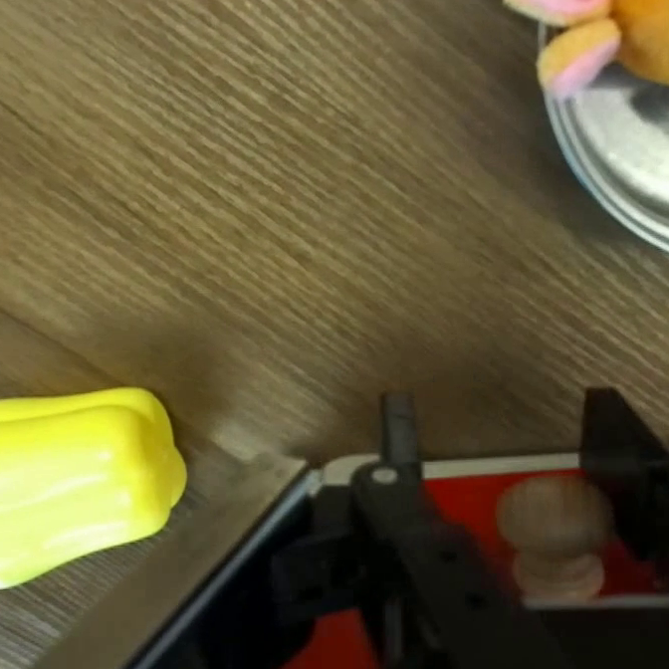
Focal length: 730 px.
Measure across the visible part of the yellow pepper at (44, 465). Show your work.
Real size ≈ 4.8 cm
Endpoints: (19, 398), (79, 558)
Size in the image = √((79 - 19)² + (558 - 398)²) = 171 px
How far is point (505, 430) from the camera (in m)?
0.211
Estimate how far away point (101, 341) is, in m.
0.213
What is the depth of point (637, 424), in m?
0.147
